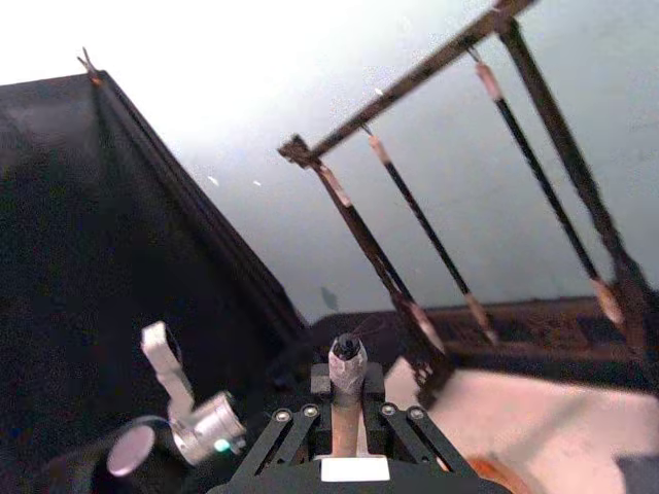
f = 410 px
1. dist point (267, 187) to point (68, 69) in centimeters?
62.8
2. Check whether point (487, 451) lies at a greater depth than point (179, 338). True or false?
false
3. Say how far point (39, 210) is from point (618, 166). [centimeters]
107.6
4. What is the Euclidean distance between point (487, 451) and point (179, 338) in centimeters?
80.6
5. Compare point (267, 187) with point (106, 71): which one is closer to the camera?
point (267, 187)
